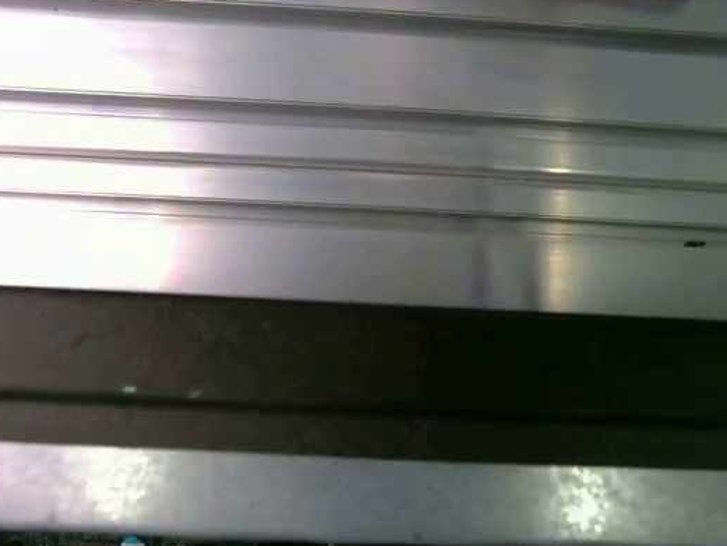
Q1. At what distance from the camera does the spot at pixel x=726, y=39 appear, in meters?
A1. 0.225

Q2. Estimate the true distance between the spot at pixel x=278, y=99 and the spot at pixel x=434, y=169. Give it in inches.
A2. 2.7

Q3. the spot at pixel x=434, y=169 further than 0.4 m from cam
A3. No.

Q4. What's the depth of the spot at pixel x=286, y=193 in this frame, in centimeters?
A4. 22.5

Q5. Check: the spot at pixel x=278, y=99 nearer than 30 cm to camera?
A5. Yes.

